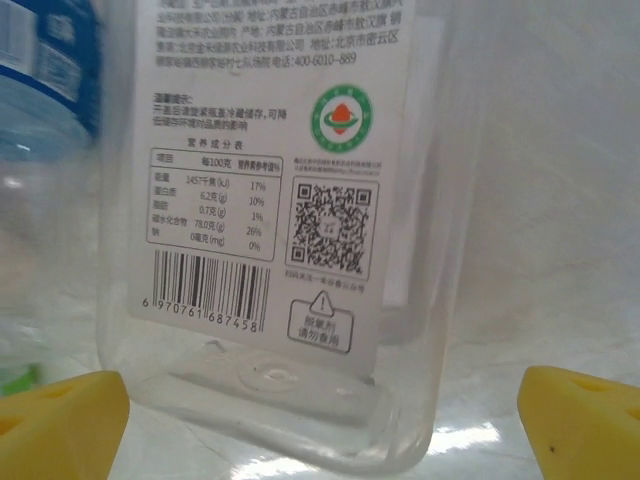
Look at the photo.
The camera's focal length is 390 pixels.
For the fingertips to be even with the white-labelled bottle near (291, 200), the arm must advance 6 centimeters.
